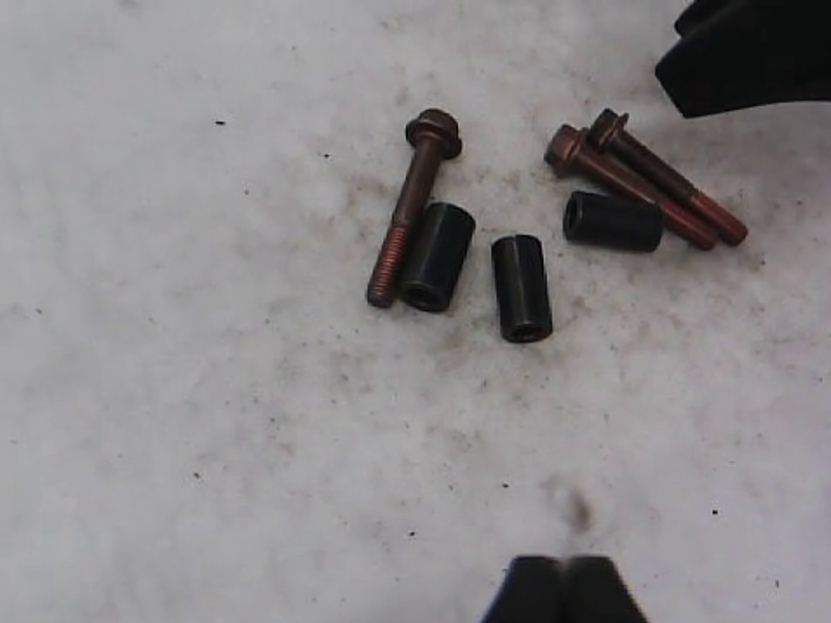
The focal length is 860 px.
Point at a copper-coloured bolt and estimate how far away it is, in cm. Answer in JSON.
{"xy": [607, 134], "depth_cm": 32.7}
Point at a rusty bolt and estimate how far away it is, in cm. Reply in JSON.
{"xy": [568, 152], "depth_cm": 32.1}
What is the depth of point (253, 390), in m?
0.260
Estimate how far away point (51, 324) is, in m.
0.248
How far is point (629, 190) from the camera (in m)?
0.328
